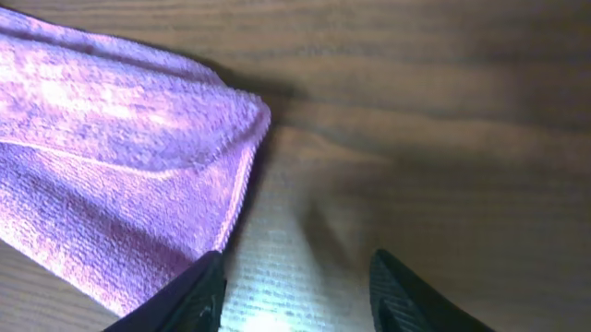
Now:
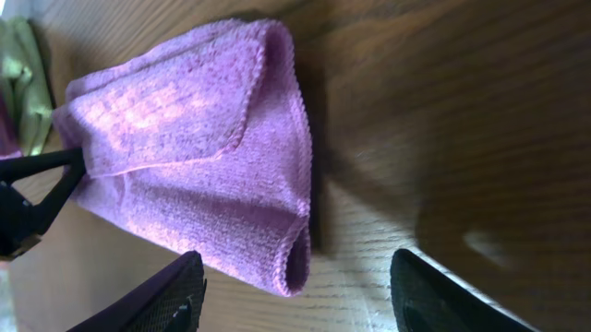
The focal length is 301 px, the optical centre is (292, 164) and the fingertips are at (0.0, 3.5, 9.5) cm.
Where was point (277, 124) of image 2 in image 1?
[215, 180]
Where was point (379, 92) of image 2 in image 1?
[306, 193]
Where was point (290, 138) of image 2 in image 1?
[222, 197]
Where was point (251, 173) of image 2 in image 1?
[169, 210]
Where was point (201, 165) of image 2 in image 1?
[112, 178]
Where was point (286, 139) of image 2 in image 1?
[218, 196]
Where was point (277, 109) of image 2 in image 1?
[222, 169]
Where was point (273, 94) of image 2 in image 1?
[228, 152]
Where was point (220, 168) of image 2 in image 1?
[134, 190]
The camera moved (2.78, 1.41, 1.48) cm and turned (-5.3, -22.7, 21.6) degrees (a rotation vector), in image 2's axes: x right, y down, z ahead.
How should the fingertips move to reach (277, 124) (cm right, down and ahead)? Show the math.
Same point in image 1: (215, 180)
Lens distortion: small
Corrected for the turn = (215, 180) rotated by (5.3, 22.7, -21.6) degrees = (339, 157)
Parallax in x = 339 - 277 = 62 px
Pixels from centre = 339 - 292 = 47 px
Depth = (focal length * move right - pixels from centre * move ahead) / parallax = (301 * 2.78 - 47 * 1.48) / 62 = (836.78 - 69.56) / 62 = 767.22 / 62 = 12.4 cm
Right of the camera = (x - centre x) * depth / focal length = (277 - 292) * 12.4 / 301 = -0.6 cm
Down from the camera = (y - centre y) * depth / focal length = (124 - 164) * 12.4 / 301 = -1.6 cm
From the fingertips = (right, down, depth) - fingertips = (-0.6, -1.6, 12.4) - (0.0, 3.5, 9.5) = (-0.6, -5.1, 2.9) cm
Between the fingers? no
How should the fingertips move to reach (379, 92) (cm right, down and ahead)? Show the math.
Same point in image 1: (306, 193)
Lens distortion: small
Corrected for the turn = (306, 193) rotated by (5.3, 22.7, -21.6) degrees = (437, 135)
Parallax in x = 437 - 379 = 58 px
Pixels from centre = 437 - 292 = 145 px
Depth = (focal length * move right - pixels from centre * move ahead) / parallax = (301 * 2.78 - 145 * 1.48) / 58 = (836.78 - 214.6) / 58 = 622.18 / 58 = 10.7 cm
Right of the camera = (x - centre x) * depth / focal length = (379 - 292) * 10.7 / 301 = 3.1 cm
Down from the camera = (y - centre y) * depth / focal length = (92 - 164) * 10.7 / 301 = -2.6 cm
From the fingertips = (right, down, depth) - fingertips = (3.1, -2.6, 10.7) - (0.0, 3.5, 9.5) = (3.1, -6.1, 1.2) cm
Between the fingers? no
